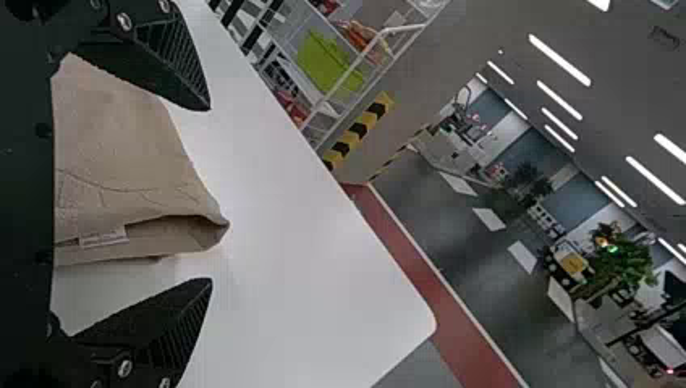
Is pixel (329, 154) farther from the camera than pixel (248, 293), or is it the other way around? pixel (329, 154)
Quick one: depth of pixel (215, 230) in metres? 0.34
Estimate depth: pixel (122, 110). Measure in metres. 0.35
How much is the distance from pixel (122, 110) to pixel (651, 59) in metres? 4.89
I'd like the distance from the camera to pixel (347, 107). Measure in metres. 1.94
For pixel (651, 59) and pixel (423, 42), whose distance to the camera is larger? pixel (651, 59)
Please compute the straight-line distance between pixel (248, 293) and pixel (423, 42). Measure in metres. 2.23
